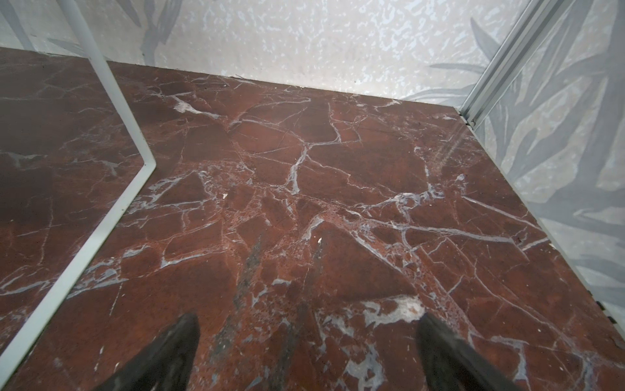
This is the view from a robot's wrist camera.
Q1. depth from camera for the spot at pixel (88, 174)
A1. 21.8 cm.

Q2. Along the viewing direction, how far away is the spot at pixel (433, 103)?
A2. The depth is 43.0 cm.

Q3. I want to know how far the spot at pixel (517, 54) is from the camera.
A3. Approximately 34.5 cm.

Q4. How far is the spot at pixel (464, 51) from me, looking through this camera?
A4. Roughly 37.0 cm from the viewpoint.

Q5. Would you say the spot at pixel (125, 141) is behind the spot at pixel (491, 125), depth-wise, from the camera's view?
A5. no

